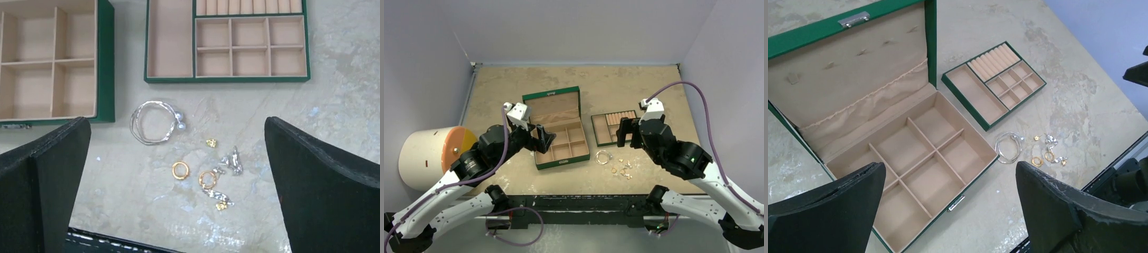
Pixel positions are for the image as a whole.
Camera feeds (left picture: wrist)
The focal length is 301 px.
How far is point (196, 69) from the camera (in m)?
0.411
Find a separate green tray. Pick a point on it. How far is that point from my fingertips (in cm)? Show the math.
Where the fingertips would meet: pixel (176, 122), depth: about 15.0 cm
Separate green tray: pixel (226, 80), depth: about 39.8 cm
Ahead = object depth - fingertip depth = 39.8 - 15.0 = 24.8 cm
Right of the fingertips: about 6.4 cm
Down from the fingertips: about -3.1 cm
Distance = sqrt(ahead^2 + right^2 + down^2) = sqrt(24.8^2 + 6.4^2 + (-3.1)^2) = 25.8 cm
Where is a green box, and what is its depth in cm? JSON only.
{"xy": [105, 53], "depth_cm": 39.8}
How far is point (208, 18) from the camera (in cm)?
40.8
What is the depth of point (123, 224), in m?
0.397
